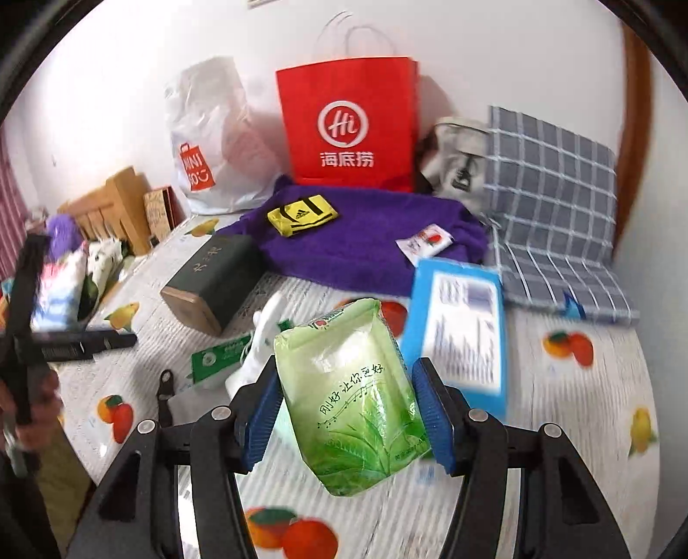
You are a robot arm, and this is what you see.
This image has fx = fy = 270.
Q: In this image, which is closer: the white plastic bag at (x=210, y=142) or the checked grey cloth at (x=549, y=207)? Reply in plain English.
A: Closer: the checked grey cloth
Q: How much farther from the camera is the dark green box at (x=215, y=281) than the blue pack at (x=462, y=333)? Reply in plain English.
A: Just about 7.5cm.
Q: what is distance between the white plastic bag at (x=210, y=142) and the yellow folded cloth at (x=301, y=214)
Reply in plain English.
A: Roughly 21.8cm.
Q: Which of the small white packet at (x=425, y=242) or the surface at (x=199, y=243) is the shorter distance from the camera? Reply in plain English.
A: The small white packet at (x=425, y=242) is nearer.
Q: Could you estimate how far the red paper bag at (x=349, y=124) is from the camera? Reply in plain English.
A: 39.0cm, roughly.
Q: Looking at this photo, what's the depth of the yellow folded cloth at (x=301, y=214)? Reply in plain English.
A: That's 43.8cm.
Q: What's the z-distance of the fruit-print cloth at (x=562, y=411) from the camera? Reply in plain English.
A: It's 17.3cm away.
